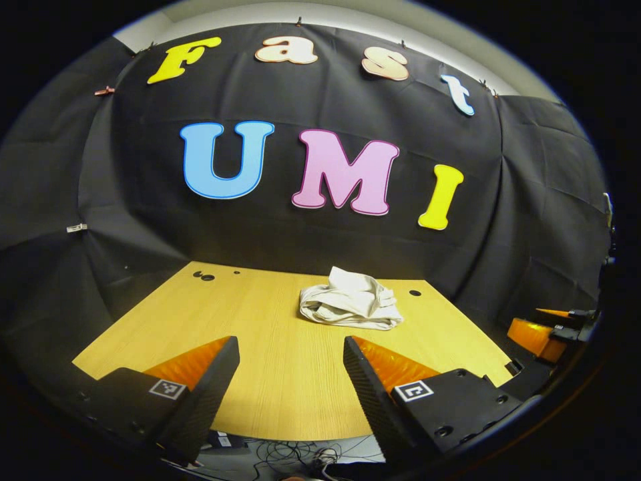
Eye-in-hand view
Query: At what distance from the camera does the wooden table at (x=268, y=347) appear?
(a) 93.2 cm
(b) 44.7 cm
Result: (b)
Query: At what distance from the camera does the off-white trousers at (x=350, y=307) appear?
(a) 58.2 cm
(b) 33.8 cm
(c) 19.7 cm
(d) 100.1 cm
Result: (a)
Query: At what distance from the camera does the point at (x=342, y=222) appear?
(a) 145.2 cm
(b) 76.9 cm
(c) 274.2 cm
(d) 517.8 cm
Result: (b)
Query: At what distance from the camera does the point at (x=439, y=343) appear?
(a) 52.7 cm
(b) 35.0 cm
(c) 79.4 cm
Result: (a)
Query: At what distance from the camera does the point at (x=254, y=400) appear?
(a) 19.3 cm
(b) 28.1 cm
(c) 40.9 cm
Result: (b)
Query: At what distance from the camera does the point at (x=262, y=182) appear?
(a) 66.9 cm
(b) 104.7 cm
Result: (a)
